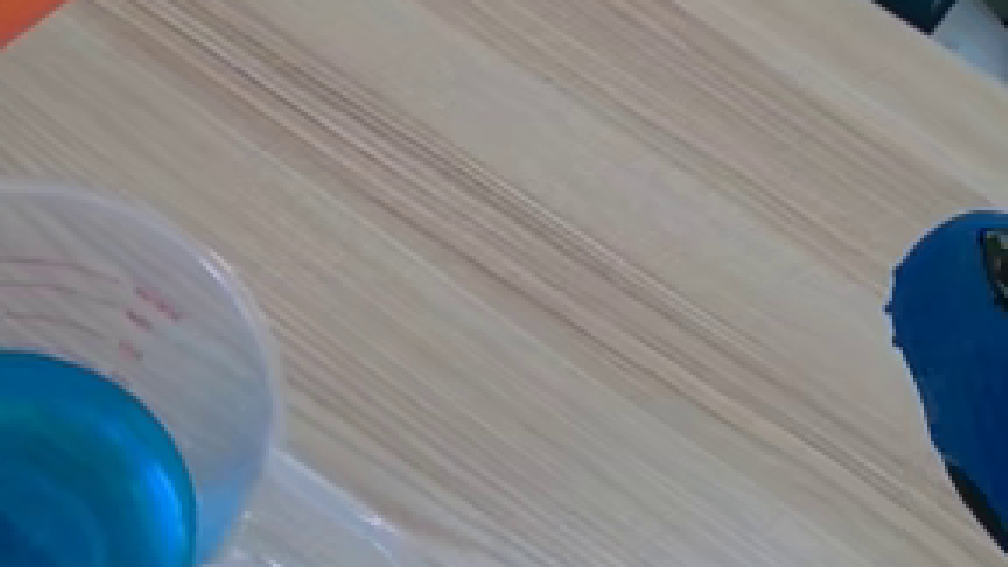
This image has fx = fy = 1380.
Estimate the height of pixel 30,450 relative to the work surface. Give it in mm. Pixel 30,450 is 24 millimeters above the work surface.
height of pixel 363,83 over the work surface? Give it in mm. Relative to the work surface, the height of pixel 363,83 is 0 millimeters.
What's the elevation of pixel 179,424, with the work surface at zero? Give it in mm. Measured up from the work surface, pixel 179,424 is at 43 millimeters.
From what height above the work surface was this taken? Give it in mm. The camera is 299 millimeters above the work surface.
